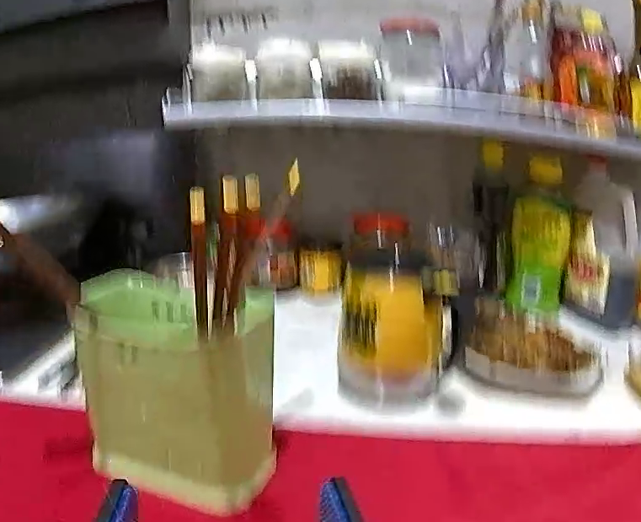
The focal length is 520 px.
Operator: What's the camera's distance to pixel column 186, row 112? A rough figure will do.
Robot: Approximately 68 cm
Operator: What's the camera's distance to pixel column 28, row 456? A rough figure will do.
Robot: Approximately 36 cm
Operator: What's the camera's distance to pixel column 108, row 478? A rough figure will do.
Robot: Approximately 35 cm
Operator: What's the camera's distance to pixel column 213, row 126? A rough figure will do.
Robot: Approximately 82 cm
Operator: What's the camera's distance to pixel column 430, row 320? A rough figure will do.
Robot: Approximately 47 cm
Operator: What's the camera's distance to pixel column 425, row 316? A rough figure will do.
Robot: Approximately 47 cm
